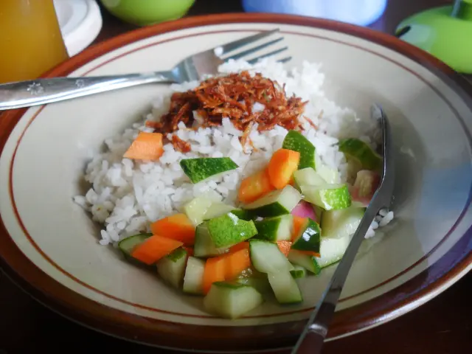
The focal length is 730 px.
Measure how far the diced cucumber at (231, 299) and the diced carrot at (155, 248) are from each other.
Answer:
around 52 mm
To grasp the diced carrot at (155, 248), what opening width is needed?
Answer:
around 11 mm
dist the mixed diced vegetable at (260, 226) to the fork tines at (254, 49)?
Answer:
around 148 mm
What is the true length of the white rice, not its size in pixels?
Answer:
around 147 mm
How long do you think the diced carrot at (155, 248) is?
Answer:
around 23 mm
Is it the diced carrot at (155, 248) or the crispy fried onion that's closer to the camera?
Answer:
the diced carrot
